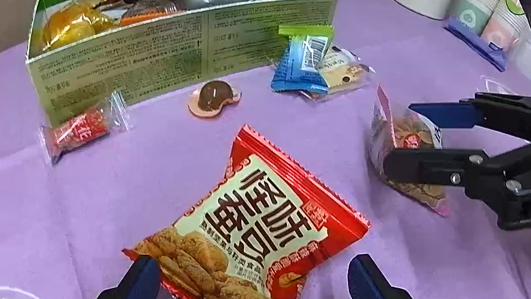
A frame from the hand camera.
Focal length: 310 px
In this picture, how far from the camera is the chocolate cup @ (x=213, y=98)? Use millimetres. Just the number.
223
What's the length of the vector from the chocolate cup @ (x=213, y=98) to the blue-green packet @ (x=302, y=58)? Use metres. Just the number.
0.079
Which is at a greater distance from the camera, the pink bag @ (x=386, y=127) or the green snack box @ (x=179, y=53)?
green snack box
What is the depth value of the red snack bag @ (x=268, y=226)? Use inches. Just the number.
5.2
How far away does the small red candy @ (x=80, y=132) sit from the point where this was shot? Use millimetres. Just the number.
186
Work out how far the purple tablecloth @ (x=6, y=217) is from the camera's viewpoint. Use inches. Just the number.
6.1
